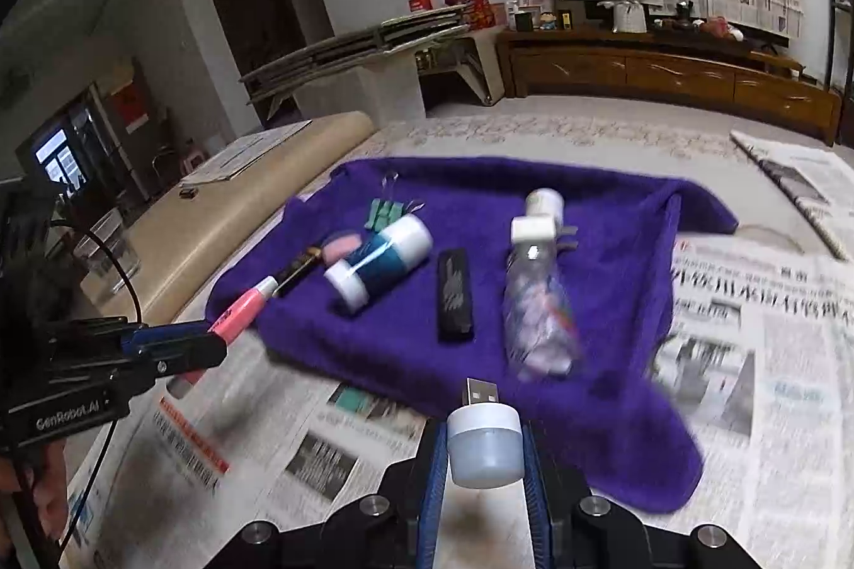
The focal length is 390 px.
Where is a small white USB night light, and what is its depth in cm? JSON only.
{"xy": [484, 447], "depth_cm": 10.7}
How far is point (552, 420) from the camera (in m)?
0.157
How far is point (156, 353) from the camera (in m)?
0.134
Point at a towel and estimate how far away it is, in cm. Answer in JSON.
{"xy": [603, 422], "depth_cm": 14.9}
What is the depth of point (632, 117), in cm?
146.8
